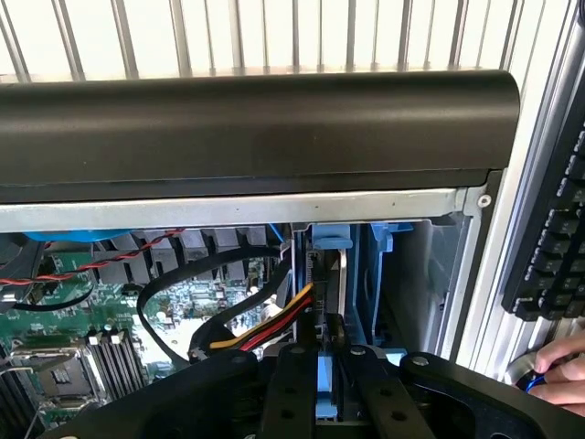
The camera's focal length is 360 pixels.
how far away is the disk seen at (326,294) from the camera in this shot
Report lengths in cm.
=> 16.7 centimetres
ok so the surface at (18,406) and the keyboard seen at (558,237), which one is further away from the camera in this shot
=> the surface at (18,406)
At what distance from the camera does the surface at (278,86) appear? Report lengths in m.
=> 0.116 metres
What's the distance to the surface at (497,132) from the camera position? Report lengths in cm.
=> 11.8 centimetres
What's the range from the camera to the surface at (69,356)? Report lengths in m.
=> 0.347 metres
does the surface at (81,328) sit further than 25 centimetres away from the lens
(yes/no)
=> yes
